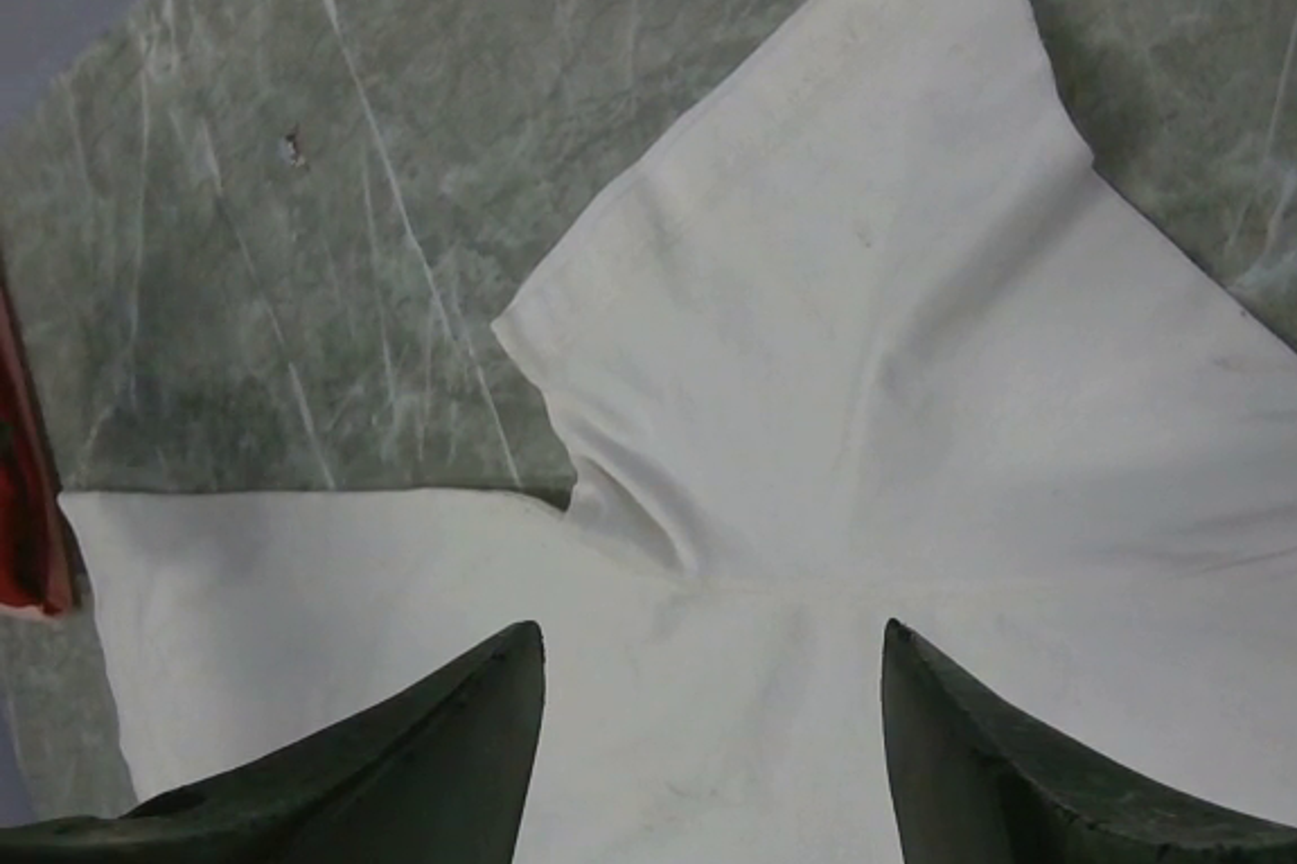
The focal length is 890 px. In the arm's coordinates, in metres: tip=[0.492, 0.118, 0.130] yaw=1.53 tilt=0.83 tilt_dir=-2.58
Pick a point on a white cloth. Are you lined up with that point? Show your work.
White cloth: at (869, 364)
Going straight down, the gripper lands at: (941, 527)
Gap right in the picture ≈ -0.019 m
Gap up in the picture ≈ 0.043 m
Picture right, in the arm's axes = (cos(yaw), sin(yaw)) = (cos(1.53), sin(1.53)) = (0.041, 0.999)
Picture up, in the arm's axes = (-sin(yaw), cos(yaw)) = (-0.999, 0.041)
Move = gap right · picture right + gap up · picture up = -0.019 · (0.041, 0.999) + 0.043 · (-0.999, 0.041) = (-0.044, -0.017) m
Goal = tip + move = (0.492, 0.118) + (-0.044, -0.017) = (0.448, 0.101) m
Distance to move = √((-0.044)² + (-0.017)²) = 0.047 m
Lined up (within 0.02 m)? 0.047 ≥ 0.02, so no
